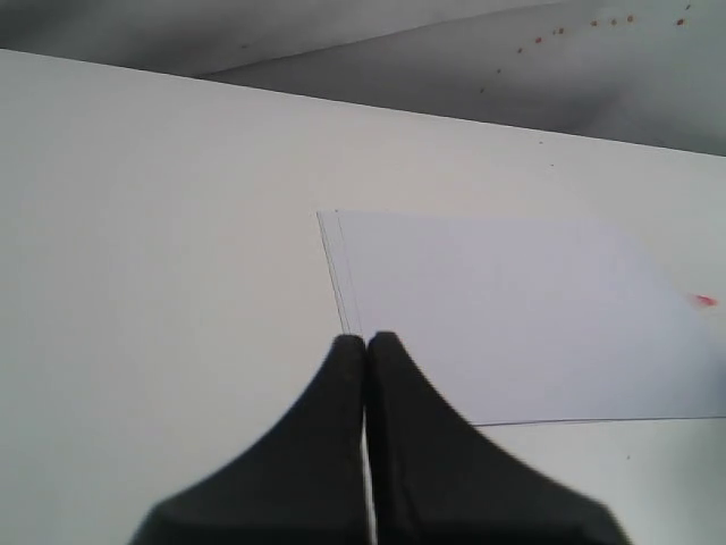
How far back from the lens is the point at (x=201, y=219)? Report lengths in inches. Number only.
17.5
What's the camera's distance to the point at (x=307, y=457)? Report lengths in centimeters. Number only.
7.0
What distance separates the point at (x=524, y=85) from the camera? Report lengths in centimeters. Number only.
81.7
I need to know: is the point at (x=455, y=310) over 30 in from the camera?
No.
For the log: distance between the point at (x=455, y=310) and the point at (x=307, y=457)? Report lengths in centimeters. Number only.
36.3
